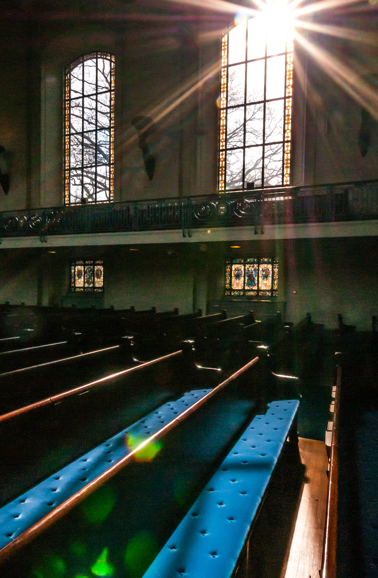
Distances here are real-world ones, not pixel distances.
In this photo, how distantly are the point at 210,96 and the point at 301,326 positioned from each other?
601 centimetres

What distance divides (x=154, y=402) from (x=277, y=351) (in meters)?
1.78

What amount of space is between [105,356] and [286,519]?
178 centimetres

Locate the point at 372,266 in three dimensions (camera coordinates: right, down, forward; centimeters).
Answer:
(339, -41, 792)

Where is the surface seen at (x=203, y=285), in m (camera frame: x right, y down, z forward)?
(0.31, -0.06, 9.35)

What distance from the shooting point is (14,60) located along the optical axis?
474 inches

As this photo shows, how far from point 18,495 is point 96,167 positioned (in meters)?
10.4

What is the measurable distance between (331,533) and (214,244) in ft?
25.4

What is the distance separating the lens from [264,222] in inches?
282

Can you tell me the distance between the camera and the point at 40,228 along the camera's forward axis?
9707 mm

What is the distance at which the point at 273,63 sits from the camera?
9431 mm

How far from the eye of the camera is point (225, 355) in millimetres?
4367

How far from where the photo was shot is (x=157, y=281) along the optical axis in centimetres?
995

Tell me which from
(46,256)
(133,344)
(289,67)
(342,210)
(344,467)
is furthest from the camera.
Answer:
(46,256)

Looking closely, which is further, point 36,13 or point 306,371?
point 36,13

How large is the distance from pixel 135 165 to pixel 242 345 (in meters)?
7.29

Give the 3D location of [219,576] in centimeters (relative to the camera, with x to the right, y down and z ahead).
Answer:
(10, 91, 132)

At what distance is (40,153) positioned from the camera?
11.7 m

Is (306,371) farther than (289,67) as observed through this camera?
No

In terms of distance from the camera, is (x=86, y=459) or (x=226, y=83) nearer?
(x=86, y=459)

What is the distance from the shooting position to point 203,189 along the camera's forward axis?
961 centimetres

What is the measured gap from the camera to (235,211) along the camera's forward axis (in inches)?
305

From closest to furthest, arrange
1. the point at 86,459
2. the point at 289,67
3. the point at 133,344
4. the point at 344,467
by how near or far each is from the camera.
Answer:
1. the point at 344,467
2. the point at 86,459
3. the point at 133,344
4. the point at 289,67
